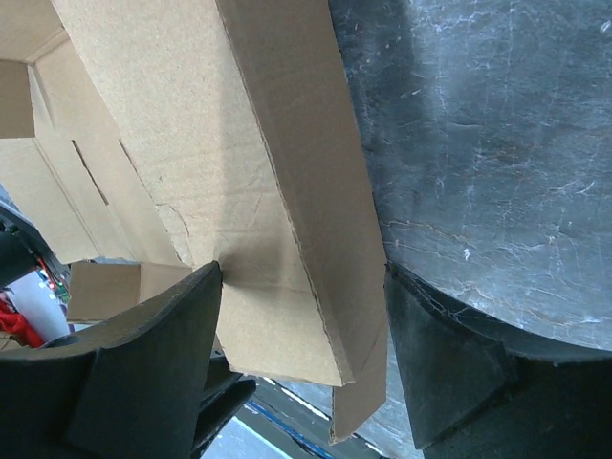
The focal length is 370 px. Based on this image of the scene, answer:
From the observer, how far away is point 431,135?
0.15m

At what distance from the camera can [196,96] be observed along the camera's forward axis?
0.11 metres

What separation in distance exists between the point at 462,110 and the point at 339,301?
85mm

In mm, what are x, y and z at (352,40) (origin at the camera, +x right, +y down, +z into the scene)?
(18, -75, 146)

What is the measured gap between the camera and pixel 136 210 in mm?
281

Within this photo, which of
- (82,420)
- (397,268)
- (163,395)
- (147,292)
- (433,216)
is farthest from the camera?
(147,292)

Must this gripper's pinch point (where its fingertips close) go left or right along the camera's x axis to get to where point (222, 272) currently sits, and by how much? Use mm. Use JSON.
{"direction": "left", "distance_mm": 31}

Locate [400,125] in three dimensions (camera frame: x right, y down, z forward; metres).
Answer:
(0.039, -0.043, 0.153)

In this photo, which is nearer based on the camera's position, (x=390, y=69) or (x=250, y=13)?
(x=250, y=13)

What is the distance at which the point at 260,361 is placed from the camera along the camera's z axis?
0.549 feet

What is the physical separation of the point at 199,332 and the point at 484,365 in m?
0.08

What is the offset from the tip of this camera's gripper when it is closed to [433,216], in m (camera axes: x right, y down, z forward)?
(0.058, -0.023, 0.016)

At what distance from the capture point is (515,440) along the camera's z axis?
0.06 metres

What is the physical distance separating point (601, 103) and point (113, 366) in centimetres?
14.9

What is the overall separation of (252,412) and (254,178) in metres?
0.33

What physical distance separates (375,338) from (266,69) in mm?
127

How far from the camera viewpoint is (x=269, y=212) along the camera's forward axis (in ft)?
0.40

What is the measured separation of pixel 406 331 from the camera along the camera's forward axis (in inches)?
4.64

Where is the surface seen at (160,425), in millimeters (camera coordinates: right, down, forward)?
(-34, 45, 87)

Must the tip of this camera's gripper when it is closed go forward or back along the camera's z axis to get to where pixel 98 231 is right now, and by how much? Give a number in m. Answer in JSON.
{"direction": "forward", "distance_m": 0.169}

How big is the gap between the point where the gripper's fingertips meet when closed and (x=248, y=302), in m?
0.03

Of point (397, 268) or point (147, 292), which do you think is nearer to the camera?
point (397, 268)

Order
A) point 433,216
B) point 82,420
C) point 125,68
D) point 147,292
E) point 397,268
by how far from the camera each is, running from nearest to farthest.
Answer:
point 82,420 < point 125,68 < point 397,268 < point 433,216 < point 147,292

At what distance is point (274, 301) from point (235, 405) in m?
0.17

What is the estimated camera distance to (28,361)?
0.05 meters

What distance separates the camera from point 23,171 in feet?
1.04

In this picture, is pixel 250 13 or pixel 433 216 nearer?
pixel 250 13
